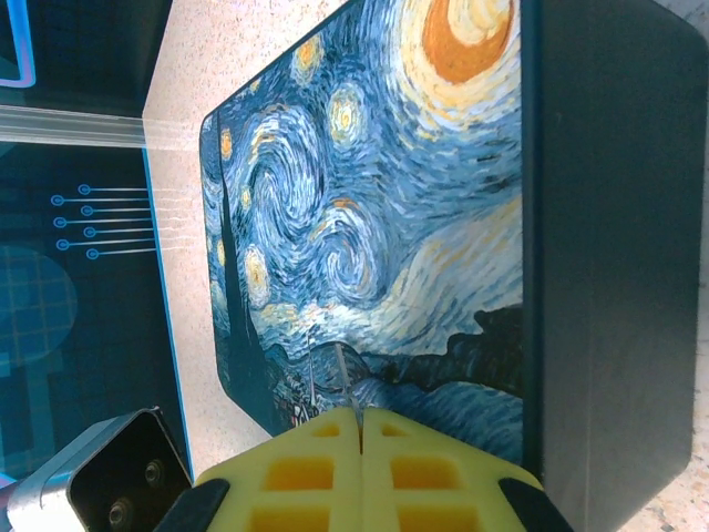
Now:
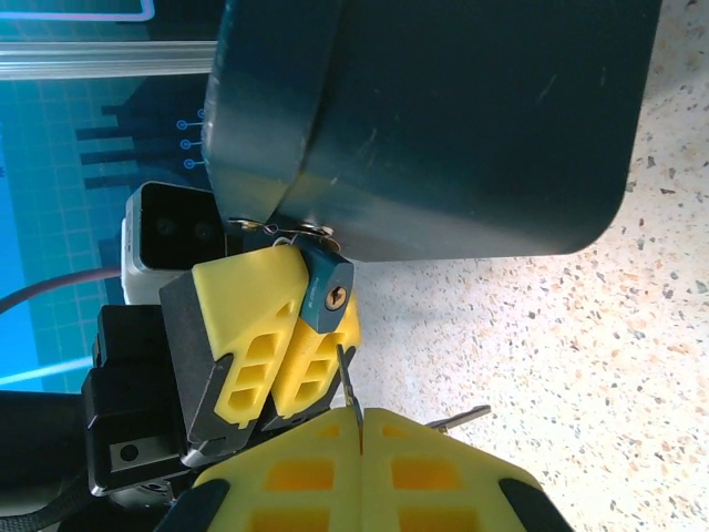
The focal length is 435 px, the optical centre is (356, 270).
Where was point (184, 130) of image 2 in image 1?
[60, 206]
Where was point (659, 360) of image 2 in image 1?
out of view
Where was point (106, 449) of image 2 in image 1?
out of view
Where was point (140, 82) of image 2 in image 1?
[7, 148]
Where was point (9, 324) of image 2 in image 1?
out of view
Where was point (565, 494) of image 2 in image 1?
out of view
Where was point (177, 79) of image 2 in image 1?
[56, 149]
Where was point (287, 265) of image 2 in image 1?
out of view
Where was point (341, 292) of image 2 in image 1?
moved
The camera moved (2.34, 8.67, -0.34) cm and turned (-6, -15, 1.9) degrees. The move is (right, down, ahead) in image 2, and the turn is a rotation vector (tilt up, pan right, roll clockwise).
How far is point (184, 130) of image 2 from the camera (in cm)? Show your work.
Match in image 1: (60, 206)
Lens distortion: small
Corrected for the turn = (60, 206) rotated by (6, 15, -1.9) degrees = (198, 177)
Parallax in y = 177 - 130 = 47 px
Pixels from centre = 177 - 270 = -93 px
Depth = (focal length · move down - pixels from centre · move ahead) / parallax = (435 · 8.67 - (-93) · (-0.34)) / 47 = (3771.45 - 31.62) / 47 = 3739.83 / 47 = 79.6 cm
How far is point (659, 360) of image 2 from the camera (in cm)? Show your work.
Match in image 1: out of view, so can't triangulate
Depth ≈ 13.7 cm
